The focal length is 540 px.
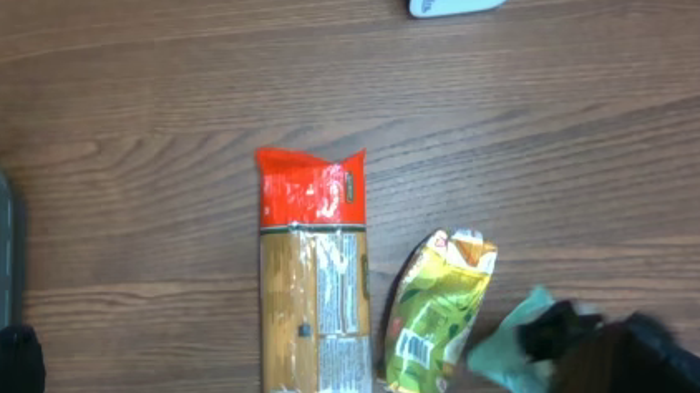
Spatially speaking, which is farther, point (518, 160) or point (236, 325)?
point (518, 160)

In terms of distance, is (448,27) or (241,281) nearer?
(241,281)

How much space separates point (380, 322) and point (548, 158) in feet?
0.653

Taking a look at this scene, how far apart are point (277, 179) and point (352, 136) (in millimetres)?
80

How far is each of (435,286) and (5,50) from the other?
0.428 metres

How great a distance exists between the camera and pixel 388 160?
0.464 m

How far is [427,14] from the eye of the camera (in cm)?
47.5

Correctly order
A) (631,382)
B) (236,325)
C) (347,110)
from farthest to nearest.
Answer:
(347,110) > (236,325) > (631,382)

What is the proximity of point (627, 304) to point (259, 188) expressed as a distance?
1.039 ft

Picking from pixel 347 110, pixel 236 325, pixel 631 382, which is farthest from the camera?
pixel 347 110

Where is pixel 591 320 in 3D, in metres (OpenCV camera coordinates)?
(0.149, 0.077, 0.347)

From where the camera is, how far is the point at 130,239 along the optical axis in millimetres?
443

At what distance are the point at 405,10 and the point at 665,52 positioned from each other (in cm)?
23.5

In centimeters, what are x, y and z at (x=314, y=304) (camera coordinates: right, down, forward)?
(-2.7, 8.0, 40.9)

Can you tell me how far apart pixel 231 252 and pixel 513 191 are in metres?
0.242

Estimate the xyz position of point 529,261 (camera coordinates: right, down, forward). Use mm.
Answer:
(147, 53, 457)

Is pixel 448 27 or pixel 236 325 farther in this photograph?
pixel 448 27

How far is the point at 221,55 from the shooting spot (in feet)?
1.541

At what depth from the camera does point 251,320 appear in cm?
44.0

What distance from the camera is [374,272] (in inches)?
17.71

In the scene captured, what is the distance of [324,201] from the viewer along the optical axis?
1.381ft

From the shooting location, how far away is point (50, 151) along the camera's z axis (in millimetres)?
451

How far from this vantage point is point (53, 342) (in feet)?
1.408
